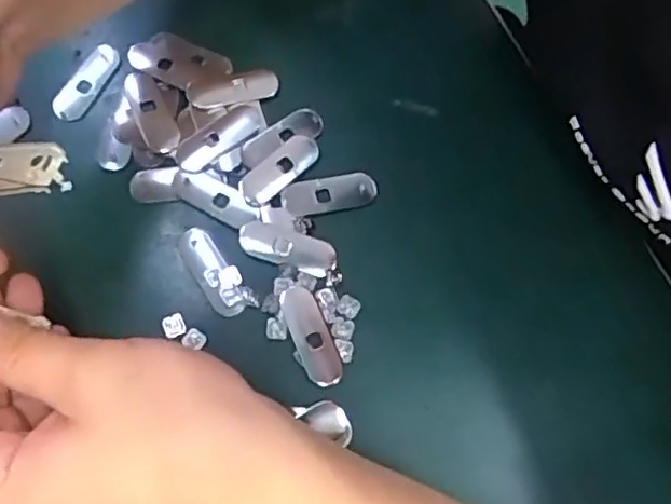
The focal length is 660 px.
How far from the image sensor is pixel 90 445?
8.08 inches

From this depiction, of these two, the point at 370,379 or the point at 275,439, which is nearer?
the point at 275,439

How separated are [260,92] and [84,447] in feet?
0.733

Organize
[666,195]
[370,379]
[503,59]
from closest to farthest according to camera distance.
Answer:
1. [666,195]
2. [370,379]
3. [503,59]

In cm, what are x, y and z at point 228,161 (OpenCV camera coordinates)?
(-5.8, -4.8, 35.1)

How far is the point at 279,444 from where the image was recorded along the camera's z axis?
219 mm

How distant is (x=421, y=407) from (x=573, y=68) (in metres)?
0.206

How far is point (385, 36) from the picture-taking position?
0.385 metres

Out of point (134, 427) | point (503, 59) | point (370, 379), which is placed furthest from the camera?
point (503, 59)

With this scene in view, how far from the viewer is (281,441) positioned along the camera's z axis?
22.0cm

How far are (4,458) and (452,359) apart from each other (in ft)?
0.688

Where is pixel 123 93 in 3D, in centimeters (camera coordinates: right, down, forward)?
(-11.8, -8.8, 36.0)

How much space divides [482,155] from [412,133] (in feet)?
0.138

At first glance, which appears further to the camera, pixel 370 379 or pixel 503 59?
pixel 503 59

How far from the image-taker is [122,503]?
0.674 ft

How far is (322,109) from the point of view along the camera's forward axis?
1.207ft

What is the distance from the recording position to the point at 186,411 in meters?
0.217

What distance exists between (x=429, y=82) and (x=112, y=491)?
27.2 cm

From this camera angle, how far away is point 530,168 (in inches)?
14.82

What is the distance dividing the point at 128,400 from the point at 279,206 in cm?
15.6

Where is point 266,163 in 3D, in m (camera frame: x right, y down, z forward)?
(-0.037, -0.047, 0.350)

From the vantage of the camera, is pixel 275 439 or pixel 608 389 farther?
pixel 608 389

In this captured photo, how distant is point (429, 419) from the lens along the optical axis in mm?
328
